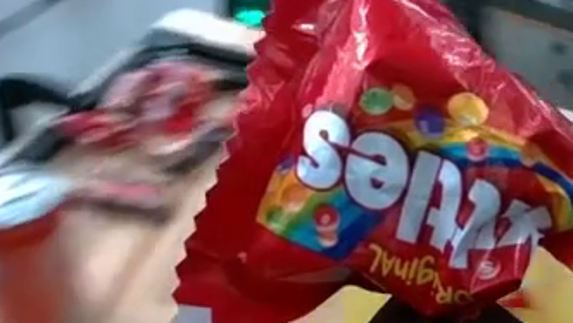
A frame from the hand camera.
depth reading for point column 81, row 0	295cm
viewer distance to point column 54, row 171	58cm
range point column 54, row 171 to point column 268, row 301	53cm
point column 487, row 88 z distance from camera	9cm
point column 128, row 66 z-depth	73cm
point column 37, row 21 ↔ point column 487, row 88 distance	291cm
